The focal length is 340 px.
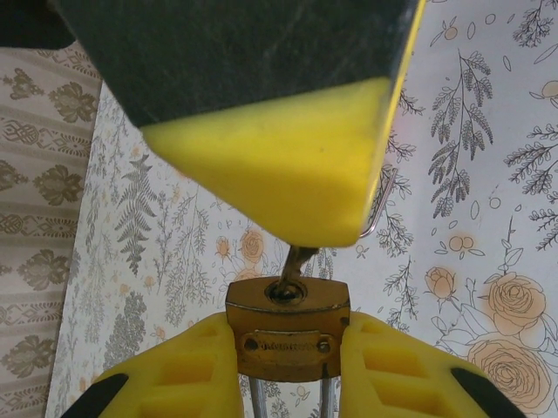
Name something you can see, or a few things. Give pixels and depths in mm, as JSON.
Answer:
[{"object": "brass padlock", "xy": [288, 344], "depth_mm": 78}]

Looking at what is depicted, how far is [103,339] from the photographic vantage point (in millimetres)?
455

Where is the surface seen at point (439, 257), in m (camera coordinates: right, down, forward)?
(0.099, 0.030, 0.213)

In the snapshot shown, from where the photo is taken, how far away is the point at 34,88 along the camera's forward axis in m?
0.53

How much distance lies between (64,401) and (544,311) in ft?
2.00

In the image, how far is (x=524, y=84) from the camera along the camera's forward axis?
0.20m

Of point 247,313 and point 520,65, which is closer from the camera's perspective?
point 247,313

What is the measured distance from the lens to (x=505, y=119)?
20.1 cm

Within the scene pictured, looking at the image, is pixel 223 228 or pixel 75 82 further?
pixel 75 82

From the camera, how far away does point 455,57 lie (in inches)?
8.75

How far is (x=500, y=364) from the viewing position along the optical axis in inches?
7.37

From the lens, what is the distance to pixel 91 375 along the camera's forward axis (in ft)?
1.51

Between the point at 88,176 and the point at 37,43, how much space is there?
0.50 m

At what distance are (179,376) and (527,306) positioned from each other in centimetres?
19.2

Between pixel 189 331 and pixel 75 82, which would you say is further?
pixel 75 82

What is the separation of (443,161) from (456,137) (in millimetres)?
17

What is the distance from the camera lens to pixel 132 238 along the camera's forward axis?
0.44 meters

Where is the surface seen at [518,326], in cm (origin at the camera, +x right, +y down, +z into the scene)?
(13.0, 6.4, 18.5)
